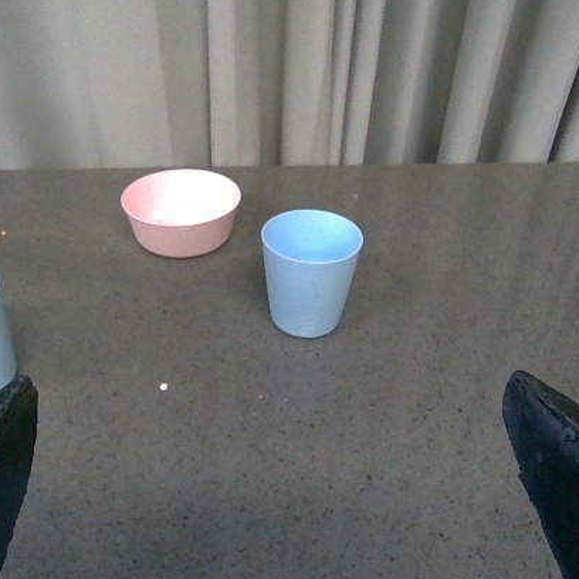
The object referred to as the blue cup at 311,247 is roughly 10 cm long.
The width of the blue cup at 311,247 is 7 cm.
